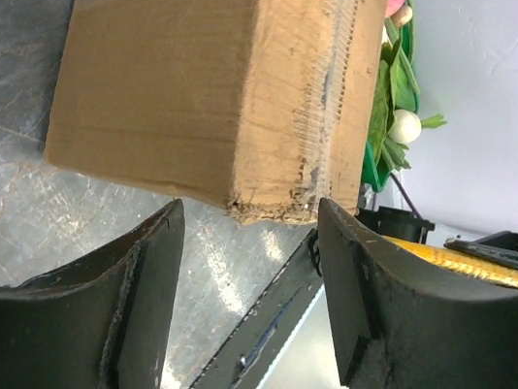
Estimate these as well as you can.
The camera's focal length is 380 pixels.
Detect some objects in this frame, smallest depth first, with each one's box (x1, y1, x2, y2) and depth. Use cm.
1. green leafy vegetable: [382, 38, 402, 68]; 53.1 cm
2. green leafy vegetable: [369, 60, 393, 162]; 57.2 cm
3. green leafy vegetable: [384, 17, 401, 44]; 62.0 cm
4. white toy radish: [388, 110, 422, 145]; 64.1 cm
5. green leafy vegetable: [399, 49, 420, 95]; 64.4 cm
6. green leafy vegetable: [381, 146, 397, 173]; 65.5 cm
7. green leafy vegetable: [383, 137, 410, 170]; 66.3 cm
8. green leafy vegetable: [390, 58, 417, 113]; 66.4 cm
9. green leafy vegetable: [421, 114, 447, 129]; 75.3 cm

